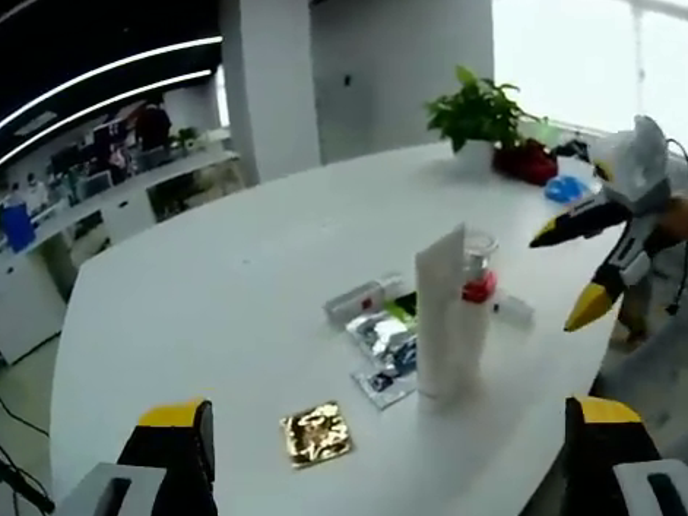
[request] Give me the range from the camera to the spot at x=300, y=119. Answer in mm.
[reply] I'd say 2655 mm.
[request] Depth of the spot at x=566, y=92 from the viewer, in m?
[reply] Close to 1.498 m.
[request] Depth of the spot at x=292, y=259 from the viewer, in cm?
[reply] Around 58.8 cm.
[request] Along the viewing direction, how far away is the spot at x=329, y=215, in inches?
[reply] Looks like 30.2 in.
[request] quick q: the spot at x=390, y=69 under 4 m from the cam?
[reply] Yep.
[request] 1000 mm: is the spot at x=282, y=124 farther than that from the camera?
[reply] Yep.
